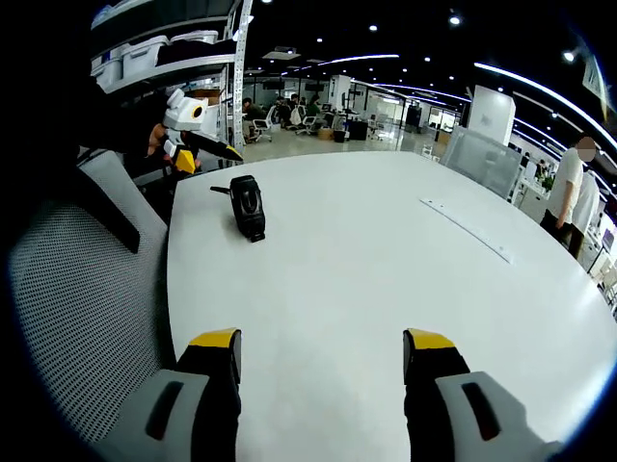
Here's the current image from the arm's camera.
For this image, determine the depth of the point at column 263, row 90. Measure in m. Use a full sentence. -> From the viewpoint of this photo, the point at column 263, row 90 is 4.94 meters away.
If I'm looking through this camera, how far away is the point at column 313, row 88? Measure in m. Use a full sentence. -> Measured from the camera, the point at column 313, row 88 is 5.23 meters away.
Could you work out the distance between the point at column 313, row 88 and the point at column 263, row 90? Measure in m. Use a full sentence. -> Between the point at column 313, row 88 and the point at column 263, row 90, the distance is 1.57 meters.
Which is further into the scene, the point at column 201, row 137 or the point at column 319, row 96? Use a full sentence. -> Of the point at column 201, row 137 and the point at column 319, row 96, the one farther from the camera is the point at column 319, row 96.
Find the real distance, not the image one, between the point at column 331, row 119 and the point at column 201, row 137. Measure in m. Use a full sentence. -> A string stretched from the point at column 331, row 119 to the point at column 201, row 137 would measure 4.96 meters.
Estimate the camera's range to the point at column 331, row 119. Measure in m. Use a full sentence. -> The estimated depth of the point at column 331, row 119 from the camera is 4.47 meters.
How far does the point at column 321, row 410 lie from the point of view of this shot? Measure in m. Use a full sentence. -> Seen from the camera, the point at column 321, row 410 lies at a depth of 0.14 meters.
How far off is the point at column 278, row 244 from whoever took this picture? Measure in m. Use a full sentence. -> The z-distance from the camera to the point at column 278, row 244 is 0.32 meters.
